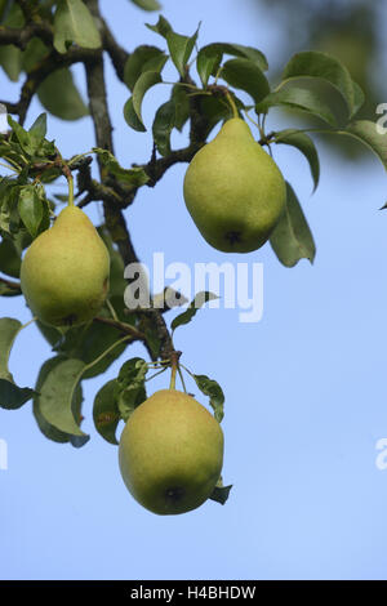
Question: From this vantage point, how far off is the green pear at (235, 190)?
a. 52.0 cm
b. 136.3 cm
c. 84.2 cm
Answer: c

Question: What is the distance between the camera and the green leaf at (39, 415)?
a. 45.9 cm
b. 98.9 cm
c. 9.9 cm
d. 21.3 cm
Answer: b

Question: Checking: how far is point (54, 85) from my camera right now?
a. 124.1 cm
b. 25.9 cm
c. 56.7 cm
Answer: a

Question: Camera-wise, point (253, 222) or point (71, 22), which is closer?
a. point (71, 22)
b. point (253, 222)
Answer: b

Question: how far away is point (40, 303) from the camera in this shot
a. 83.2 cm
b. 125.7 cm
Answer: a

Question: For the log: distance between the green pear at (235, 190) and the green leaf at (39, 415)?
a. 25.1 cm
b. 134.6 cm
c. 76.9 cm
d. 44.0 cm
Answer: a

